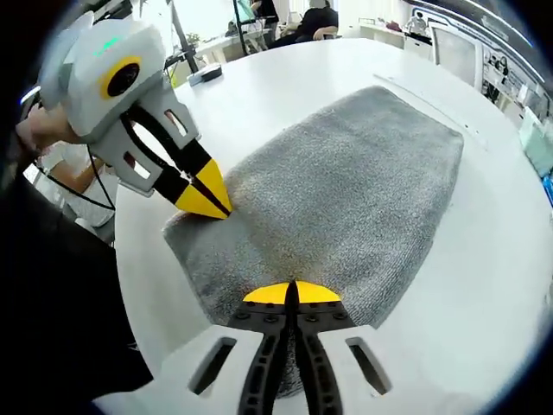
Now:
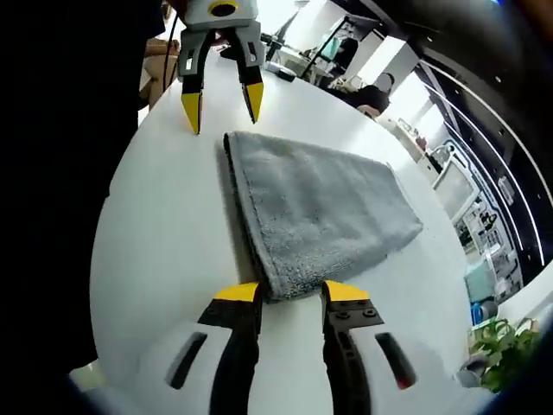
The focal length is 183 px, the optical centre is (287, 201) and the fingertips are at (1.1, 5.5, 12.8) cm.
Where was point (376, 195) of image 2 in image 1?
[378, 145]
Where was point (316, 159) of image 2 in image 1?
[266, 175]
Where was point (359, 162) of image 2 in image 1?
[334, 114]
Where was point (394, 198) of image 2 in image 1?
[406, 126]
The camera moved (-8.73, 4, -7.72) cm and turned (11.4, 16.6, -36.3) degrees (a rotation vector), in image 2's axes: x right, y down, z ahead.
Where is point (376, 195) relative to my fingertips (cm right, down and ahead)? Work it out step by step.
Match in image 1: (378, 145)
Lens distortion: large, but it has little effect on this depth
With the camera's turn undone = (378, 145) rotated by (-11.4, -16.6, 36.3) degrees = (324, 226)
Parallax in x = 324 - 376 = -52 px
Pixels from centre = 324 - 287 = 37 px
Depth = (focal length * move right - pixels from centre * move ahead) / parallax = (183 * (-8.73) - 37 * (-7.72)) / (-52) = (-1597.59 - (-285.64)) / (-52) = -1311.95 / (-52) = 25.2 cm
Right of the camera: about 13.4 cm
Down from the camera: about -0.8 cm
Offset = (right, down, depth) - fingertips = (13.4, -0.8, 25.2) - (1.1, 5.5, 12.8) = (12.3, -6.3, 12.4) cm
Between the fingers? no
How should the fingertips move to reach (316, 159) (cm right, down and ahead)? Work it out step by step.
Match in image 1: (266, 175)
Lens distortion: small
With the camera's turn undone = (266, 175) rotated by (-11.4, -16.6, 36.3) degrees = (223, 184)
Parallax in x = 223 - 316 = -93 px
Pixels from centre = 223 - 287 = -64 px
Depth = (focal length * move right - pixels from centre * move ahead) / parallax = (183 * (-8.73) - (-64) * (-7.72)) / (-93) = (-1597.59 - 494.08) / (-93) = -2091.67 / (-93) = 22.5 cm
Right of the camera: about 3.7 cm
Down from the camera: about -5.3 cm
Offset = (right, down, depth) - fingertips = (3.7, -5.3, 22.5) - (1.1, 5.5, 12.8) = (2.6, -10.8, 9.7) cm
Between the fingers? no
